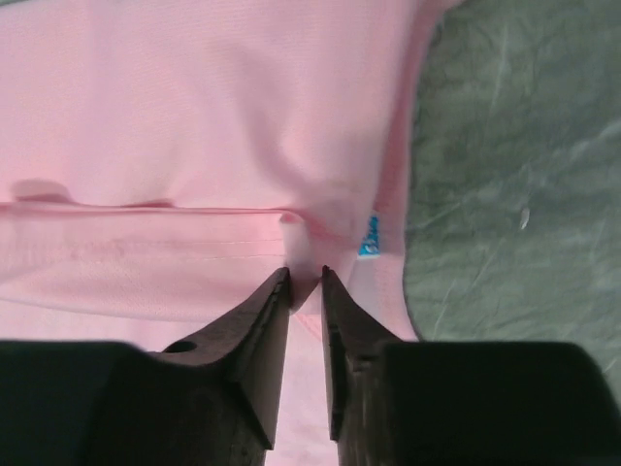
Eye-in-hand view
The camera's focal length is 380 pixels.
Input: Please determine how far apart the spot at pixel (444, 220) and the spot at pixel (257, 298) are.
1: 9.1 cm 2: 5.8 cm
Output: 1
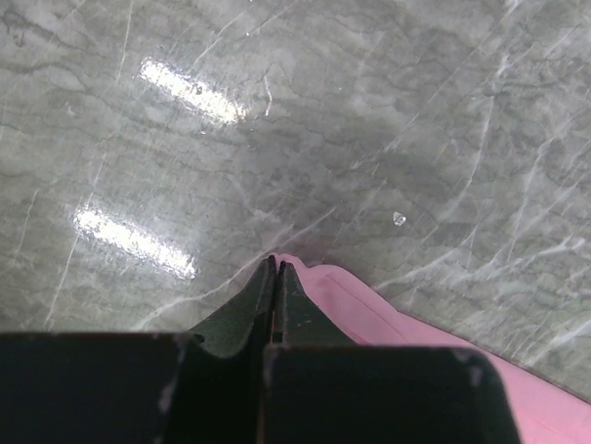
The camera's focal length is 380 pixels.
Input: Please determine how far apart the spot at pixel (147, 252) and the spot at pixel (174, 285) are.
Output: 2.1 cm
